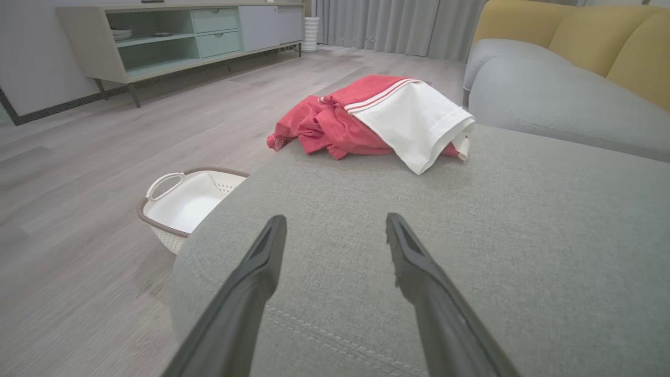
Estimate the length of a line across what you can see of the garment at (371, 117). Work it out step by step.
Actual span ≈ 10.9 cm
Opposite edges: (366, 154), (379, 75)
Apparent span = √((379 − 366)² + (154 − 75)²) = 80 px
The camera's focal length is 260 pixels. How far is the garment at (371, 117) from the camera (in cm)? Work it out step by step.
Depth = focal length × actual span / apparent span = 260 × 10.9 / 80 = 35.4 cm
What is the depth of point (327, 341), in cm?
18.6
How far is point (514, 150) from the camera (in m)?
0.370
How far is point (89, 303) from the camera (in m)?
0.568
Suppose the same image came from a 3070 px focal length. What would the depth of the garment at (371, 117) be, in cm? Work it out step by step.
Depth = focal length × actual span / apparent span = 3070 × 10.9 / 80 = 418.3 cm
